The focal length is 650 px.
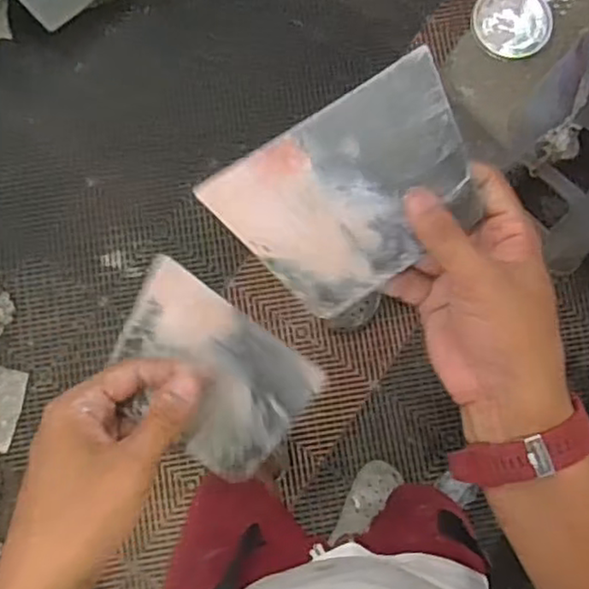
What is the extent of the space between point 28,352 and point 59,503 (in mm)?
1235

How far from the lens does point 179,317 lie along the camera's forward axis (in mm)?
447

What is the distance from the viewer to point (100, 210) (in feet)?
5.07

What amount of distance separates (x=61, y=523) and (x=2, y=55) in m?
1.53

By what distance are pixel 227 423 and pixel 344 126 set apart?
0.21 meters

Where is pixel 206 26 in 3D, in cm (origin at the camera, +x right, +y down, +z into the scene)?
(-21.2, -66.4, 163.4)

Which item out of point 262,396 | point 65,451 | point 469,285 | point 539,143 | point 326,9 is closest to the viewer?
point 469,285

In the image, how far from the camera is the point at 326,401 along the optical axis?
145.2cm

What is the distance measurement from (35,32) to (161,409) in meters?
1.49

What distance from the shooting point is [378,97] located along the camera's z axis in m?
0.35

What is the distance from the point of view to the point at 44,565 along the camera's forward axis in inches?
13.69

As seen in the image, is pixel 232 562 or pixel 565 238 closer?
pixel 232 562

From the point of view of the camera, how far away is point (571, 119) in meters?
1.00

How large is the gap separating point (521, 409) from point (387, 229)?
123 millimetres

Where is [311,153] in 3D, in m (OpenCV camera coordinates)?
(0.010, -0.077, 0.358)

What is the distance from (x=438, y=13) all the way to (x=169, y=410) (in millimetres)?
1472

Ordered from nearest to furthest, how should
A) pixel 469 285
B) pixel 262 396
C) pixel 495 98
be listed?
pixel 469 285 → pixel 262 396 → pixel 495 98

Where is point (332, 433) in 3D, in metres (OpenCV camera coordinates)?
(0.089, 0.308, 1.442)

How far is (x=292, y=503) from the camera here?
1432 millimetres

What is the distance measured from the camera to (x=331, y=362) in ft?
4.77

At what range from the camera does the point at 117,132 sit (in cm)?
158.9

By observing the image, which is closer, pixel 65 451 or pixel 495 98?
pixel 65 451

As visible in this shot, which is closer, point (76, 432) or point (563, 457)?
point (563, 457)
